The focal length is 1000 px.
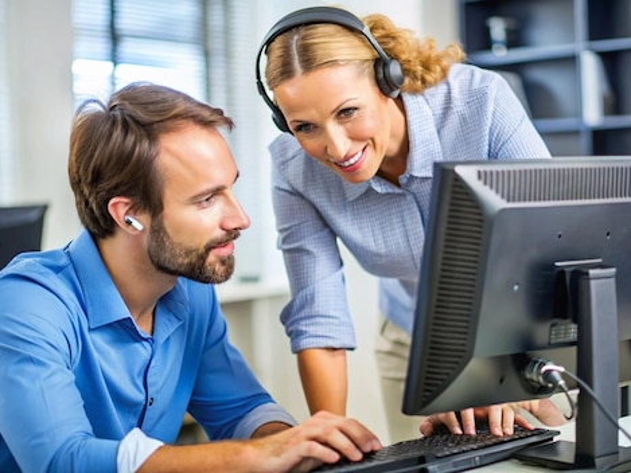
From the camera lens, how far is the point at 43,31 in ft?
13.7

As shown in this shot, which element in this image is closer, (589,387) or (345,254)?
(589,387)

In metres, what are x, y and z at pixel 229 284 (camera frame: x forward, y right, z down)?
(4.78, -0.41, 0.23)

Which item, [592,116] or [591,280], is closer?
[591,280]

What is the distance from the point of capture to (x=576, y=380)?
1.29 meters

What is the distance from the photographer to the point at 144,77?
4.62 meters

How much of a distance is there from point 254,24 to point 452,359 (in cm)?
391

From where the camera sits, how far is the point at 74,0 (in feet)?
14.2

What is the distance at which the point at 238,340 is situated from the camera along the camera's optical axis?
477 cm

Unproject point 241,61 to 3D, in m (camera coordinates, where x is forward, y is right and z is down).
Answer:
(4.92, -0.36, -0.86)

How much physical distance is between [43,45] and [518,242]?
3.35m

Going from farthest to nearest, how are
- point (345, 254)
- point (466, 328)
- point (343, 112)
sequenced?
point (345, 254)
point (343, 112)
point (466, 328)

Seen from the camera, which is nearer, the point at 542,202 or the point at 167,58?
the point at 542,202

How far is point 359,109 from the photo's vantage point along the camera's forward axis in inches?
65.9

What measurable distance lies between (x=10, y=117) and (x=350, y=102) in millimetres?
2799

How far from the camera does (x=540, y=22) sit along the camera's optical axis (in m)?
4.93

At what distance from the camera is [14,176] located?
4.12m

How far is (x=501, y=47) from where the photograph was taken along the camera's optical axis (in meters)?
4.97

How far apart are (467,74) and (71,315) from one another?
906 millimetres

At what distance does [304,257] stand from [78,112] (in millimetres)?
519

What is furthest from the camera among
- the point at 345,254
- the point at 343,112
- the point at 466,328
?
the point at 345,254

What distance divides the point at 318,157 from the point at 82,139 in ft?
1.29

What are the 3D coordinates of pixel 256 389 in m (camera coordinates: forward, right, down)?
(1.75, -0.10, 0.27)
